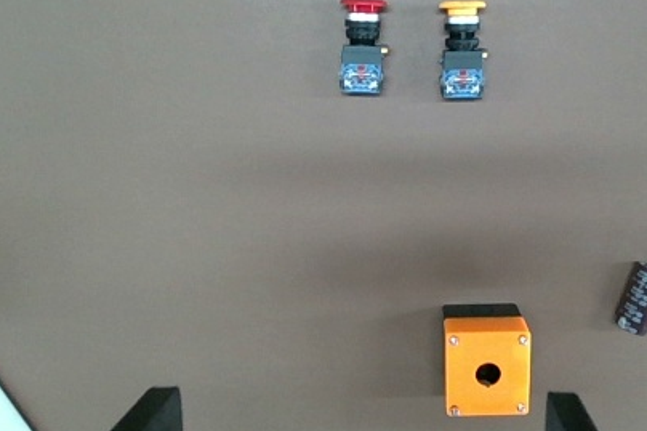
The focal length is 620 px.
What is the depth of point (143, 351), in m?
0.591
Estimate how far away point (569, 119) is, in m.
0.551
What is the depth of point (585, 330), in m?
0.591
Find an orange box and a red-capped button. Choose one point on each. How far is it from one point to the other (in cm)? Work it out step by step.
Orange box: pixel (487, 338), depth: about 52.5 cm
Red-capped button: pixel (354, 4), depth: about 50.3 cm
Difference across the image: about 29.9 cm
Depth difference = 52.5 - 50.3 = 2.2 cm
Straight-line distance = sqrt(difference across the image^2 + depth difference^2) = sqrt(29.9^2 + 2.2^2) = 30.0 cm
